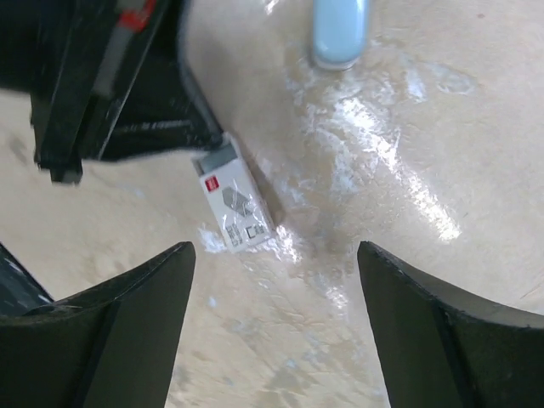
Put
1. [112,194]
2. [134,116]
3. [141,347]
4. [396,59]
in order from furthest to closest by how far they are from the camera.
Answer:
[112,194] > [396,59] > [134,116] > [141,347]

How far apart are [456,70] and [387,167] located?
69 mm

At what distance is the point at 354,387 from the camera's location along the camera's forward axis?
0.823 ft

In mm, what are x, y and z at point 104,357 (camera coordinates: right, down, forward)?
(-38, 33, 73)

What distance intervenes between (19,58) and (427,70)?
200mm

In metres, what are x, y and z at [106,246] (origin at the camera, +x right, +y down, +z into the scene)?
(-0.131, 0.028, 0.254)

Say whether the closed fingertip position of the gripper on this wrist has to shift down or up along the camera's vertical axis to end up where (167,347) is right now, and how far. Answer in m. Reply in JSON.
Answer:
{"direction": "down", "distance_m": 0.029}

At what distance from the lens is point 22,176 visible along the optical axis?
0.823 ft

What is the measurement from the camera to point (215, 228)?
0.784ft

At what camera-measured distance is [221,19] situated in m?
0.21

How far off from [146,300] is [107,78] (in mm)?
75

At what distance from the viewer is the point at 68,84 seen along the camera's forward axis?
10.5 cm

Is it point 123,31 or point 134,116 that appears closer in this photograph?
point 123,31

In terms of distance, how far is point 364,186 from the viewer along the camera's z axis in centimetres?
21.9

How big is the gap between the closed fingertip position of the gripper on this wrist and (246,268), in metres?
0.10

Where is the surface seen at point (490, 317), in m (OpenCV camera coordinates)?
(0.042, 0.021, 0.065)

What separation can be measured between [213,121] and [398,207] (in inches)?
5.07

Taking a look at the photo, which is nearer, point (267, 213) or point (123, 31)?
point (123, 31)

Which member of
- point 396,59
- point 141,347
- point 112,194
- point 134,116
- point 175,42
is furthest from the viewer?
point 112,194

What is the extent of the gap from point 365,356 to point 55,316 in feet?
0.74

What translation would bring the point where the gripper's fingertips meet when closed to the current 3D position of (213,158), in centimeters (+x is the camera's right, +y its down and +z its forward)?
(-4.0, -5.0, 6.5)

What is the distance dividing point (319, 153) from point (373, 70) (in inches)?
2.37

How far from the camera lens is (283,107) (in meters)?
0.22

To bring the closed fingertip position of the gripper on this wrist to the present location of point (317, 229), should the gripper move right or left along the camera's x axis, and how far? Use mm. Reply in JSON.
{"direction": "right", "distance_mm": 28}

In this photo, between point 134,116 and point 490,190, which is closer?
point 134,116

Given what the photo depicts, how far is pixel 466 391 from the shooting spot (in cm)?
6.8

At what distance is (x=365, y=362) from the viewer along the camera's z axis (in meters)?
0.24
